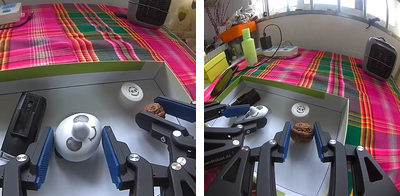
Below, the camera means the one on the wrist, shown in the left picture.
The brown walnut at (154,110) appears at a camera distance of 140 millimetres.
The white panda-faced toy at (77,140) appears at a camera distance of 106 millimetres.
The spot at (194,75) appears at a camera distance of 257 millimetres.
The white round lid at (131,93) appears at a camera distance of 152 millimetres.
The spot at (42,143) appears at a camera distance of 90 millimetres.
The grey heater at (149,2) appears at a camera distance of 284 millimetres.
